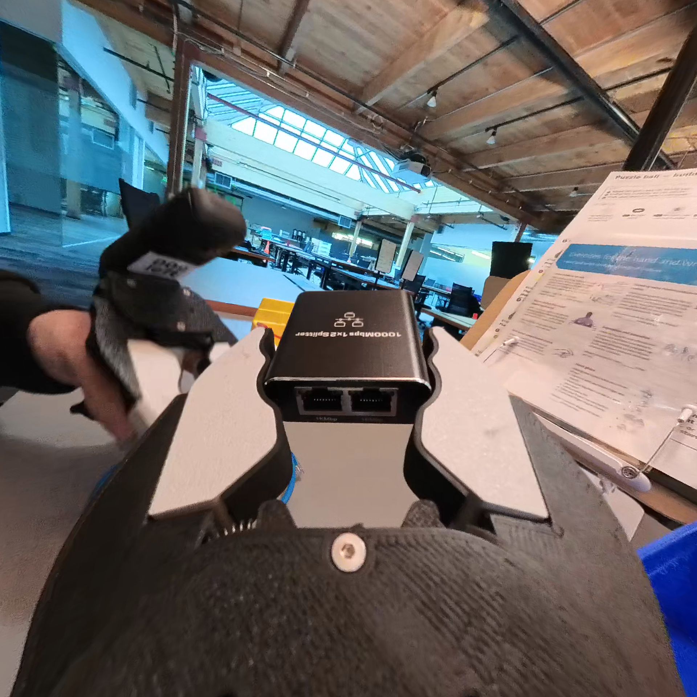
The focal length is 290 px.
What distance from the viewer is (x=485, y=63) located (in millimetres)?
3401

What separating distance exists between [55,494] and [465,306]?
196.12 inches

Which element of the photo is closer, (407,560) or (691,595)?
(407,560)

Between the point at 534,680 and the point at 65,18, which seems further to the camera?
the point at 65,18

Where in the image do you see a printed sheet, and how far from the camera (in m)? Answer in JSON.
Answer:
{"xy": [603, 339], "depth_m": 0.371}

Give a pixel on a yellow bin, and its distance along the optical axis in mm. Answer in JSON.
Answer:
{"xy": [271, 309], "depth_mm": 624}

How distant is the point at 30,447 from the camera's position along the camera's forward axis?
252 millimetres

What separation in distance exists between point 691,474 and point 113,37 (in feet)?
24.910

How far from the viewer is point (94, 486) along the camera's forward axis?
0.235m

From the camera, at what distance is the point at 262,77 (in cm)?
426.4

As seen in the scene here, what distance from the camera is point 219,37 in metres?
3.950

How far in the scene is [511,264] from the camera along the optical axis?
1.864 m

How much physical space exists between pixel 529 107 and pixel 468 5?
1803 mm

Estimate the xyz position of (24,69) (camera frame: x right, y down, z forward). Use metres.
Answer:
(-3.937, -3.390, 3.549)

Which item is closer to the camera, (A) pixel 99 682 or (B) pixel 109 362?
(A) pixel 99 682

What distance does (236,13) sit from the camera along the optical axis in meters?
3.701

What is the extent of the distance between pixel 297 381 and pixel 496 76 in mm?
5106

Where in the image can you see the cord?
(296, 467)

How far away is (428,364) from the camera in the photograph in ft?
0.325

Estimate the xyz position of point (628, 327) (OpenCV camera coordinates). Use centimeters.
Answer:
(34.4, -2.5, 36.0)

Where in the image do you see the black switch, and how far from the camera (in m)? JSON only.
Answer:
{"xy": [349, 362], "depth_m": 0.096}
